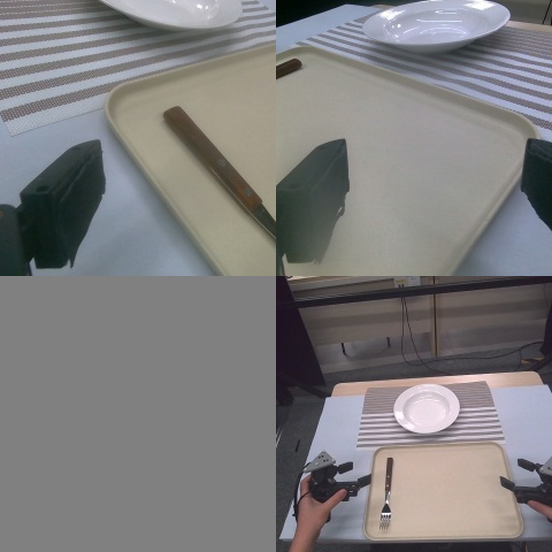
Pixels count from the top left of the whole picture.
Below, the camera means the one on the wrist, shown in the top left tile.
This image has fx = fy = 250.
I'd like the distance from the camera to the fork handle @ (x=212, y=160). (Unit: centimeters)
About 18.6 centimeters from the camera.
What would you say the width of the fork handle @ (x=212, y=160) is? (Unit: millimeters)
Approximately 14 millimeters.
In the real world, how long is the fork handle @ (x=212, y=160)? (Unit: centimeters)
around 9.9 centimeters
